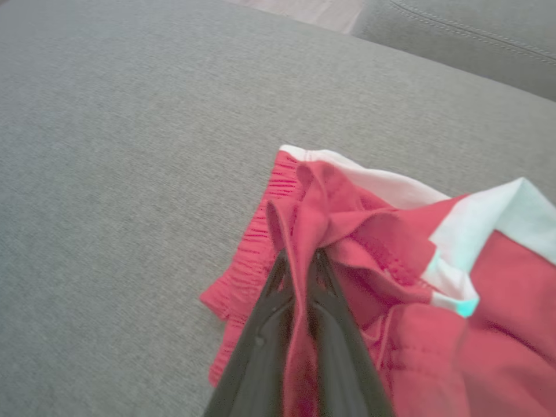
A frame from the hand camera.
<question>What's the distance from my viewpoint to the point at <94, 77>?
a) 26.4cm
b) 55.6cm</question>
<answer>a</answer>
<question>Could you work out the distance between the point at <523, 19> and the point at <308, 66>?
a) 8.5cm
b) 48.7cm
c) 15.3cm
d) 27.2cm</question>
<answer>d</answer>
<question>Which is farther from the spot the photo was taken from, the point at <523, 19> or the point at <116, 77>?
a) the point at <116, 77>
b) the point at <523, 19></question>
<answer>b</answer>
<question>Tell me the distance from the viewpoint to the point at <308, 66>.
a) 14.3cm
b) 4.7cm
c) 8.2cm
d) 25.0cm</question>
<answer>d</answer>
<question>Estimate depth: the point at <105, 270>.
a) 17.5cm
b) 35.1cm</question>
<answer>a</answer>
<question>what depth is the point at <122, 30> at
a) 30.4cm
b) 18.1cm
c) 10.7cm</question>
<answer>a</answer>
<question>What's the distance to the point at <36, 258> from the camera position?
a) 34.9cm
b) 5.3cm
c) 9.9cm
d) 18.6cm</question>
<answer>d</answer>
